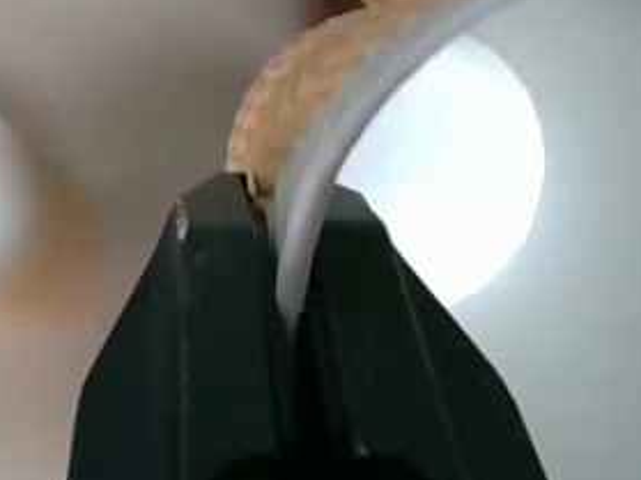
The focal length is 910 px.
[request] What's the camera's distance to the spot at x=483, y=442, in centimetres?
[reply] 6.6
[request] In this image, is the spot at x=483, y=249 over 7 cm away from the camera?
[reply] Yes
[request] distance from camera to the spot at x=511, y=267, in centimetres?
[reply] 15.8
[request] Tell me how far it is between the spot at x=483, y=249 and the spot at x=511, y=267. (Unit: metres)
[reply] 0.005
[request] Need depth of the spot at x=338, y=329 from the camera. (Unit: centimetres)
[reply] 6.8
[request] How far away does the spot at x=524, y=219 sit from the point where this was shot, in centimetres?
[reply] 15.6
